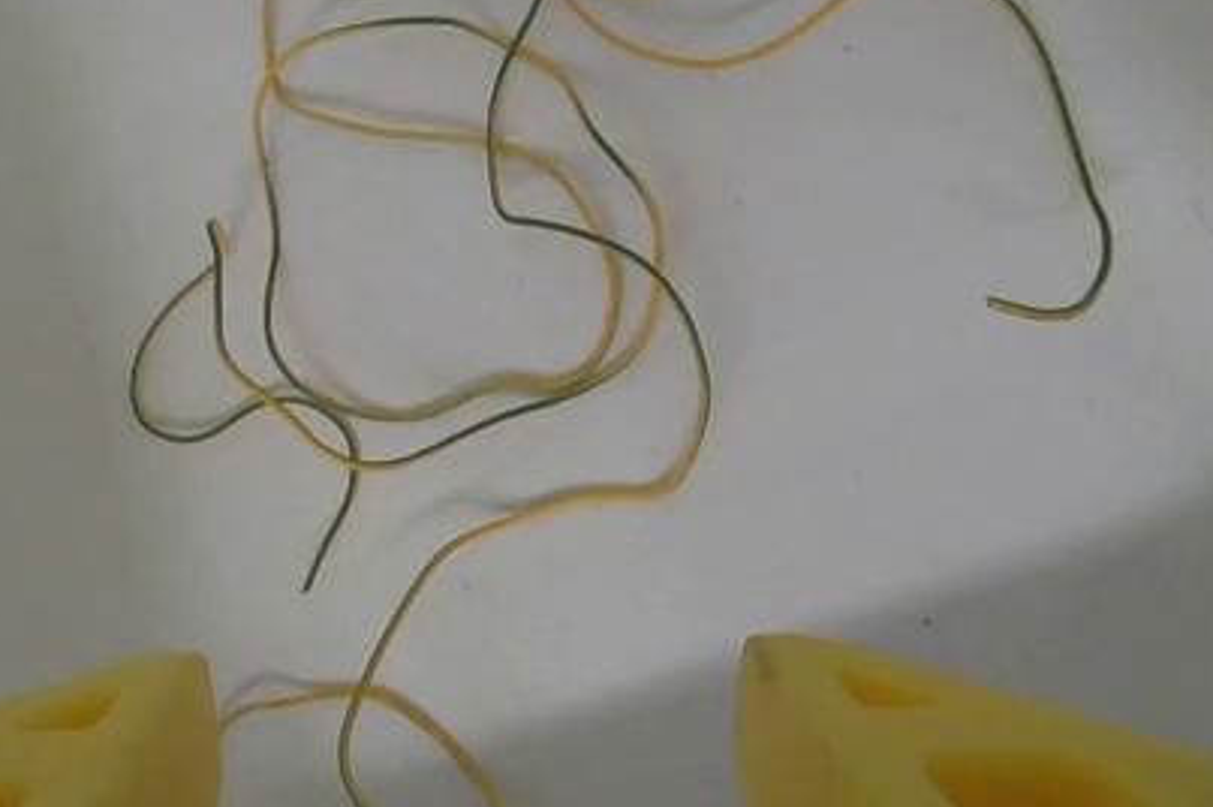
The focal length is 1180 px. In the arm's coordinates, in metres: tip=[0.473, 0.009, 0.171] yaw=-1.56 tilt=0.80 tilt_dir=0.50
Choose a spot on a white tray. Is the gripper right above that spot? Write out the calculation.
White tray: pixel (1142, 510)
Spot straight below the gripper: (816, 606)
Error right in the picture ≈ 0.056 m
Error up in the picture ≈ 0.015 m
Picture right, in the arm's axes = (cos(yaw), sin(yaw)) = (cos(-1.56), sin(-1.56)) = (0.011, -1.000)
Picture up, in the arm's axes = (-sin(yaw), cos(yaw)) = (1.000, 0.011)
Move = error right · picture right + error up · picture up = 0.056 · (0.011, -1.000) + 0.015 · (1.000, 0.011) = (0.016, -0.056) m
Goal = tip + move = (0.473, 0.009) + (0.016, -0.056) = (0.489, -0.047) m
Length of the move = √(0.016² + (-0.056)²) = 0.058 m
Lined up (within 0.02 m)? 0.058 ≥ 0.02, so no
